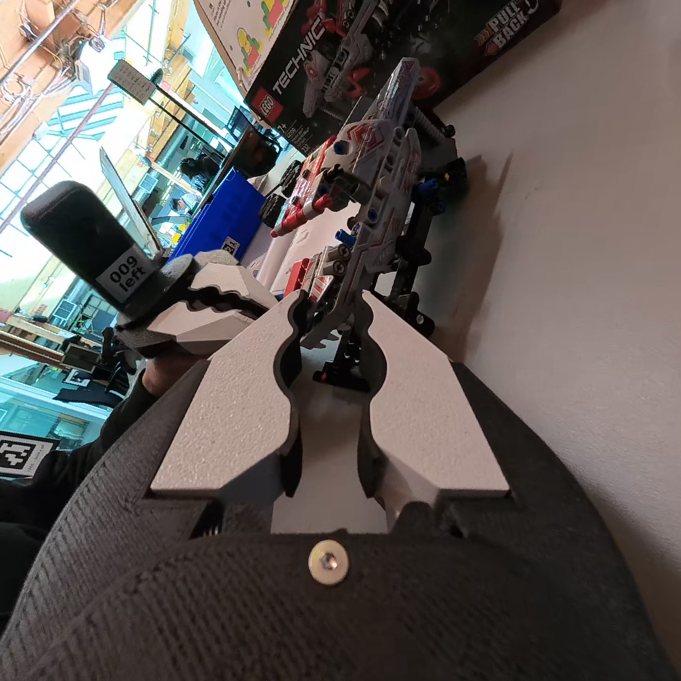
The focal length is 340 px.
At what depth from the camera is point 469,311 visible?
17.1 centimetres

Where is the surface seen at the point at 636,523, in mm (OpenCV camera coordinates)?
(78, 48, 96)

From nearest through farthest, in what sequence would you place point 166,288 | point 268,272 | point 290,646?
point 290,646 → point 166,288 → point 268,272

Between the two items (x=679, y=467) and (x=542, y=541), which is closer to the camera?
(x=542, y=541)

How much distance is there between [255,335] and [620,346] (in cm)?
11.9

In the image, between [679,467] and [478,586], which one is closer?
[478,586]

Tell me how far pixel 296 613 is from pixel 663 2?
0.936 feet

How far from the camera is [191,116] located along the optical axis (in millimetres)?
4541

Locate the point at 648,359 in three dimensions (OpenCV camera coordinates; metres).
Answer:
(0.095, 0.005, 0.109)

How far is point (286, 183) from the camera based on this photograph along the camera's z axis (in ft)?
1.85

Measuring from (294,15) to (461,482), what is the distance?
0.37m

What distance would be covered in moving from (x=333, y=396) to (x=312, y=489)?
0.186ft

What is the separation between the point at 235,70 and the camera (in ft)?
1.73

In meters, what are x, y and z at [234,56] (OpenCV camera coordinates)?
(-0.168, -0.447, 0.509)

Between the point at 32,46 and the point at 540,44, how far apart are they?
19.225 feet

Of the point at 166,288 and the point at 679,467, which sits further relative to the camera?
the point at 166,288

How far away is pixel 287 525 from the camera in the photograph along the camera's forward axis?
20.5cm

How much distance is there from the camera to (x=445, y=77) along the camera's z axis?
0.933 ft

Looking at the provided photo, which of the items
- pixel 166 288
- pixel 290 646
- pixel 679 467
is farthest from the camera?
pixel 166 288

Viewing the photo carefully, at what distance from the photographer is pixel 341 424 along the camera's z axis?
0.683 ft

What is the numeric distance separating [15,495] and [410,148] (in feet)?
1.51

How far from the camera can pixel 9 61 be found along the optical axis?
3.71 m

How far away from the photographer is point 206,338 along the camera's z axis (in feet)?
0.61
